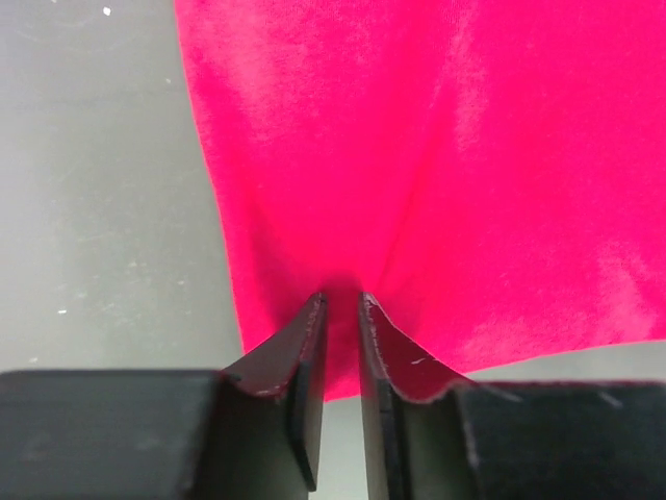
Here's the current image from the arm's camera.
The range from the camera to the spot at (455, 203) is 14.7 cm.
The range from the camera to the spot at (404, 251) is 14.9 cm.
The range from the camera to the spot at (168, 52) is 14.3 cm.
